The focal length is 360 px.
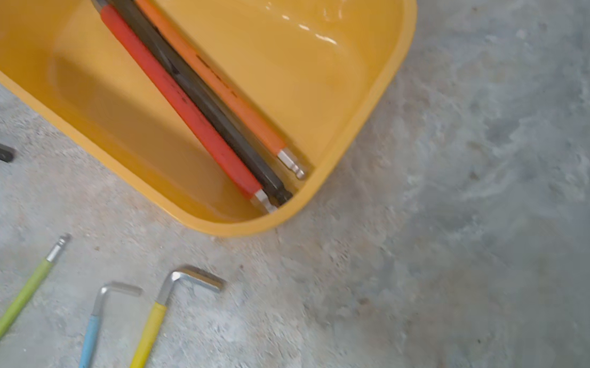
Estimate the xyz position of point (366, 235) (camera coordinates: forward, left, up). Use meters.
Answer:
(0.231, -0.041, -0.030)

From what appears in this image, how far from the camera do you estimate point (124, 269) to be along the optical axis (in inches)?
8.87

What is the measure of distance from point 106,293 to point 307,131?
0.555 feet

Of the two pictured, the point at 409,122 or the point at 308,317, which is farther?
the point at 409,122

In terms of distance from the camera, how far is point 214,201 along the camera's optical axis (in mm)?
232

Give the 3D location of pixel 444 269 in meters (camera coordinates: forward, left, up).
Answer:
(0.226, -0.083, -0.047)

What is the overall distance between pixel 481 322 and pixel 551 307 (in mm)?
36

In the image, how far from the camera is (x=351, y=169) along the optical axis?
240 mm

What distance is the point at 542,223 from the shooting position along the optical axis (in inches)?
9.18

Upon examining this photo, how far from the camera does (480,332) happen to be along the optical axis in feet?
0.717

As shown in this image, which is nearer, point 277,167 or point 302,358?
point 302,358

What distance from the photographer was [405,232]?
0.758 ft

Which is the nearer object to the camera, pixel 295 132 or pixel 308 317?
pixel 308 317

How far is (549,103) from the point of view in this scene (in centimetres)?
25.1

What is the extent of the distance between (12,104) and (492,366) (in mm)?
370

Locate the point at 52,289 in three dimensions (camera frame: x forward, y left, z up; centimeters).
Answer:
(22.2, 17.2, -7.0)

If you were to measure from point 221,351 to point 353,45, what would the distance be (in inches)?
7.91

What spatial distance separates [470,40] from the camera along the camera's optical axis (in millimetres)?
261

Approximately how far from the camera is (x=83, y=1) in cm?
26.8

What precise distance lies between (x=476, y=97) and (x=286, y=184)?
0.125 m

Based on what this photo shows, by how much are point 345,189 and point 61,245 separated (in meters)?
0.198
